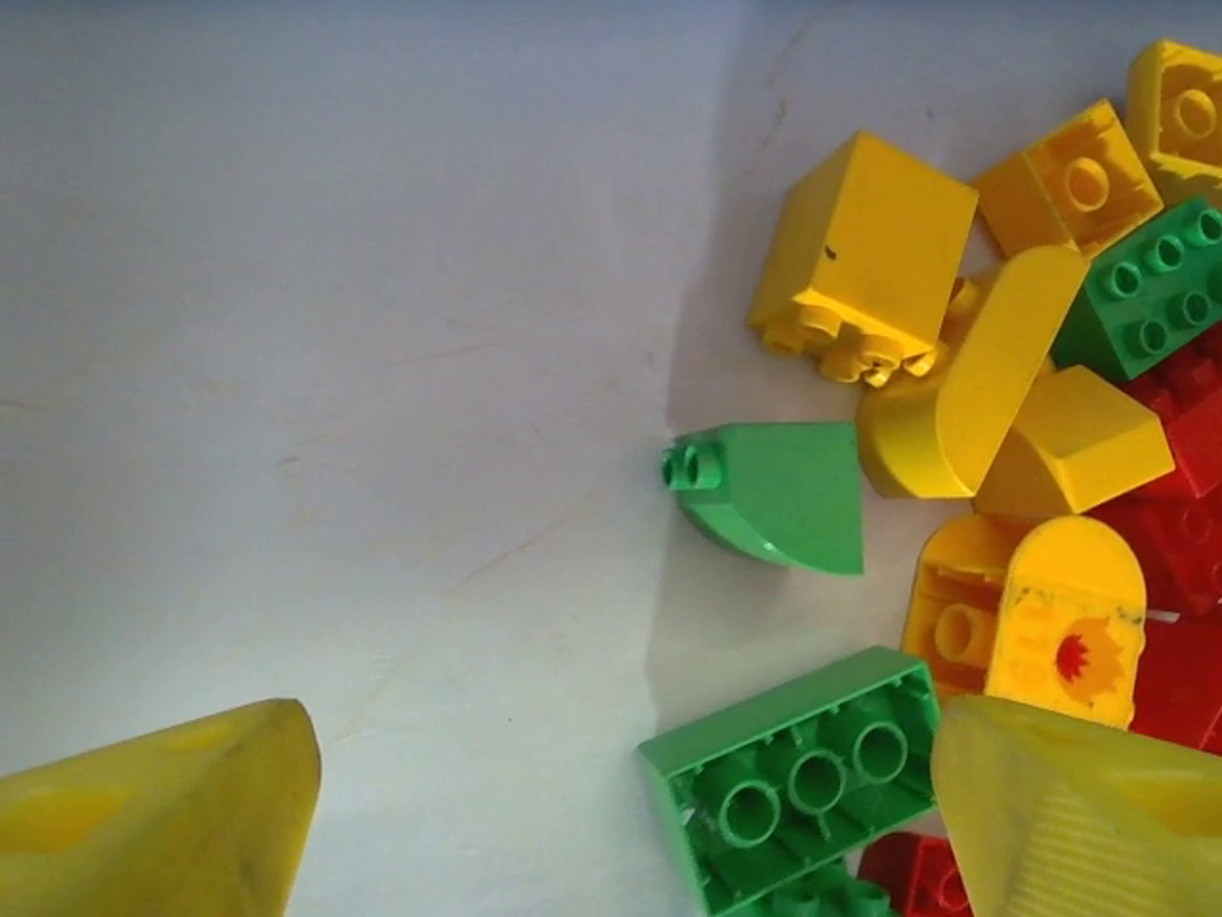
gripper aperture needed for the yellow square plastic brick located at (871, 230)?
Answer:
4.3 centimeters
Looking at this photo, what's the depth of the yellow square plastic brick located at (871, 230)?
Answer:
15.9 centimeters
